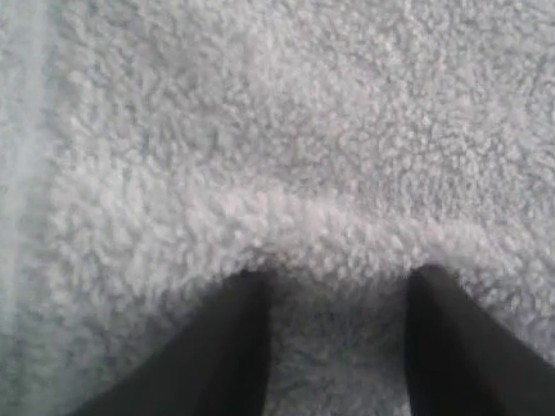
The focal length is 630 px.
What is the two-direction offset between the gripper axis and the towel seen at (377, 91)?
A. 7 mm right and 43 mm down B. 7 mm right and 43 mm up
B.
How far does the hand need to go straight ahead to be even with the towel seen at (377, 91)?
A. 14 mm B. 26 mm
B.
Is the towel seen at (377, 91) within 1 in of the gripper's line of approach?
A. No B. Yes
A.
